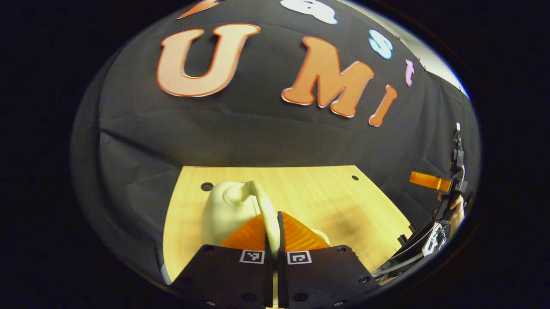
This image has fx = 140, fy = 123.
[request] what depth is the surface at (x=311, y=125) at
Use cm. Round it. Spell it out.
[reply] fifty-one centimetres
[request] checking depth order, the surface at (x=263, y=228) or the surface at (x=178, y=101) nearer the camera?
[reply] the surface at (x=263, y=228)
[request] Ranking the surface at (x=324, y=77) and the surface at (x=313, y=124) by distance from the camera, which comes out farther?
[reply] the surface at (x=313, y=124)
